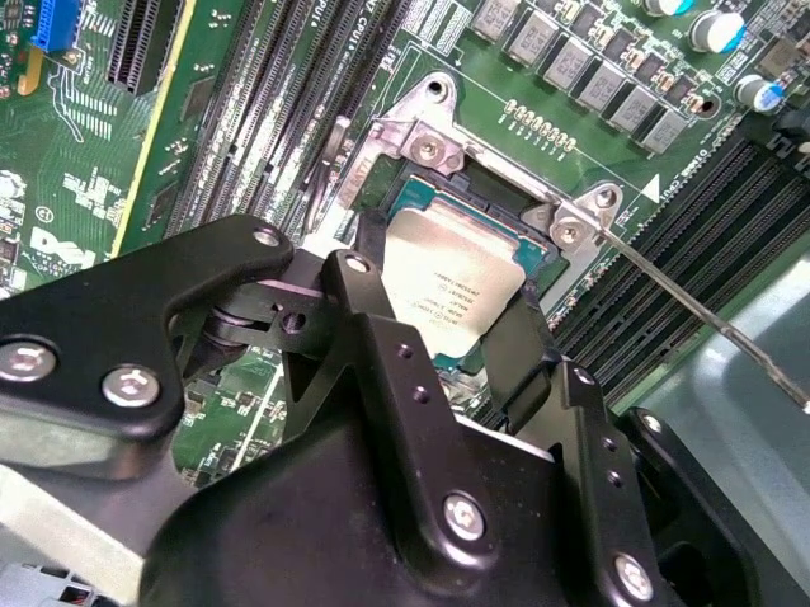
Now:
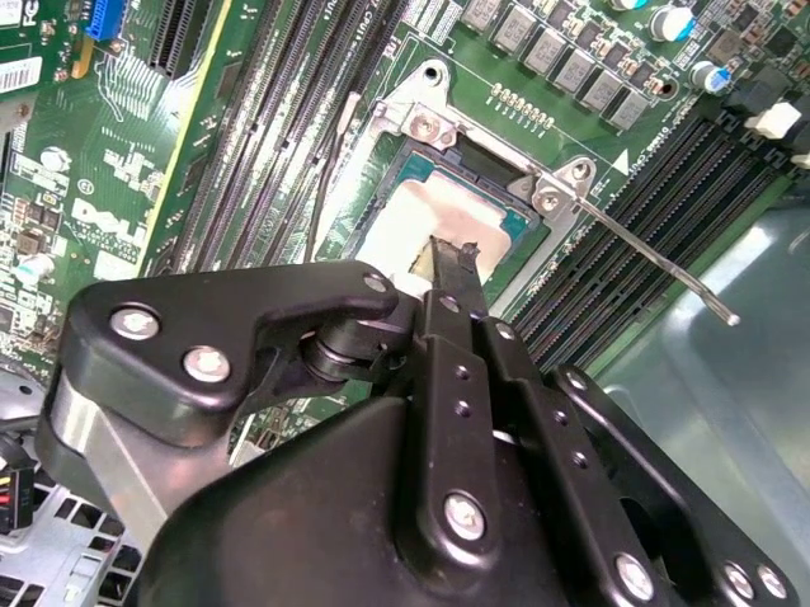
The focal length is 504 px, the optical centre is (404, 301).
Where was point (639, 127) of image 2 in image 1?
[674, 150]
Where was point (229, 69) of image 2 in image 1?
[198, 85]
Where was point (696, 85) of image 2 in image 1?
[741, 102]
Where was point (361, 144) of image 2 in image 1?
[354, 168]
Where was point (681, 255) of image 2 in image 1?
[717, 292]
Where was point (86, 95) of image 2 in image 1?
[40, 113]
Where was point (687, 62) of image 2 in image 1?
[732, 76]
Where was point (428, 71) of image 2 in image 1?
[432, 86]
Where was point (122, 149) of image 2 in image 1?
[83, 173]
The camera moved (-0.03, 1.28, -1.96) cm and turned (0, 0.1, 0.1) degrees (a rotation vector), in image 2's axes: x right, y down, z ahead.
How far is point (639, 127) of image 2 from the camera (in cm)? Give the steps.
Same point in image 1: (674, 150)
Lens distortion: small
Corrected for the turn = (674, 150) rotated by (0, -0.1, -0.1) degrees = (673, 150)
Parallax in x = 673 - 639 = 34 px
Pixels from centre = 673 - 404 = 269 px
Depth = (focal length * move right - pixels from centre * move ahead) / parallax = (504 * (-0.03) - 269 * (-1.96)) / 34 = (-15.12 - (-527.24)) / 34 = 512.12 / 34 = 15.1 cm
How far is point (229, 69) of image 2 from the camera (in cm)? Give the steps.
Same point in image 1: (198, 85)
Lens distortion: small
Corrected for the turn = (198, 85) rotated by (0, -0.1, -0.1) degrees = (197, 85)
Parallax in x = 197 - 229 = -32 px
Pixels from centre = 197 - 404 = -207 px
Depth = (focal length * move right - pixels from centre * move ahead) / parallax = (504 * (-0.03) - (-207) * (-1.96)) / (-32) = (-15.12 - 405.72) / (-32) = -420.84 / (-32) = 13.2 cm
